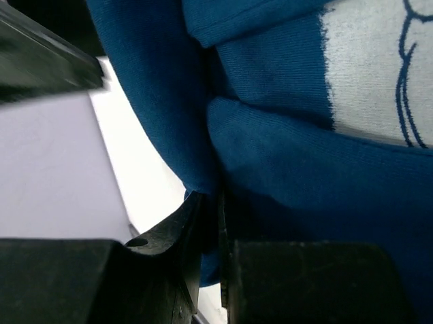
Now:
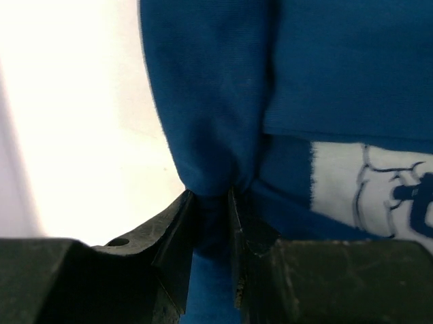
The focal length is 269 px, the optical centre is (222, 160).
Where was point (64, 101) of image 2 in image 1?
[114, 91]
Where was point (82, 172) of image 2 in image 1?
[134, 153]
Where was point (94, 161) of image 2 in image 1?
[138, 139]
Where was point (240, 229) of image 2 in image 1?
on the gripper
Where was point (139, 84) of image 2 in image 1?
hidden
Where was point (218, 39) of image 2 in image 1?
out of view
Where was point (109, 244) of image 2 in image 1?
on the gripper
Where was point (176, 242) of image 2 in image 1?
on the gripper
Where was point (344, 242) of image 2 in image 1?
on the gripper
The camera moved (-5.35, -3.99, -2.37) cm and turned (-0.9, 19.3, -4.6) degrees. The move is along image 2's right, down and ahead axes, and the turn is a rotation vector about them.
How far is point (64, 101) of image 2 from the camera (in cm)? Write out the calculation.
Same point in image 1: (114, 91)
Lens distortion: small
Without the rotation = (114, 91) rotated by (0.9, -19.3, 4.6) degrees = (-6, 55)
Shift in x = -6 - 64 = -70 px
Pixels from centre = -6 - 222 = -228 px
Depth = (focal length × move right - pixels from centre × move ahead) / shift = (269 × (-5.35) - (-228) × (-2.37)) / (-70) = (-1439.15 - 540.36) / (-70) = -1979.51 / (-70) = 28.3 cm
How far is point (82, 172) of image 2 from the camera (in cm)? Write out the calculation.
Same point in image 1: (134, 153)
Lens distortion: small
Without the rotation = (134, 153) rotated by (0.9, -19.3, 4.6) degrees = (18, 134)
Shift in x = 18 - 82 = -64 px
Pixels from centre = 18 - 222 = -204 px
Depth = (focal length × move right - pixels from centre × move ahead) / shift = (269 × (-5.35) - (-204) × (-2.37)) / (-64) = (-1439.15 - 483.48) / (-64) = -1922.63 / (-64) = 30.0 cm
